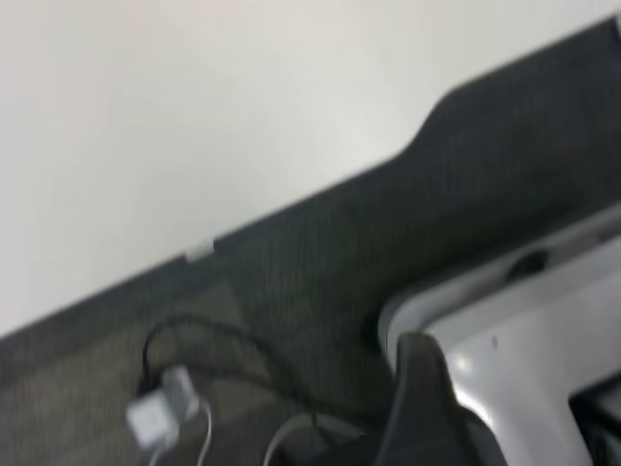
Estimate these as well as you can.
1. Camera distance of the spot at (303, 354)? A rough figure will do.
119 cm
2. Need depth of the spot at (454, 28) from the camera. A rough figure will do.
42 cm
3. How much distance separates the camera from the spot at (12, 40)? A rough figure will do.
40 cm
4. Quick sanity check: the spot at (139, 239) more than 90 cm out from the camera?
no
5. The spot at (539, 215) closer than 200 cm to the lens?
yes
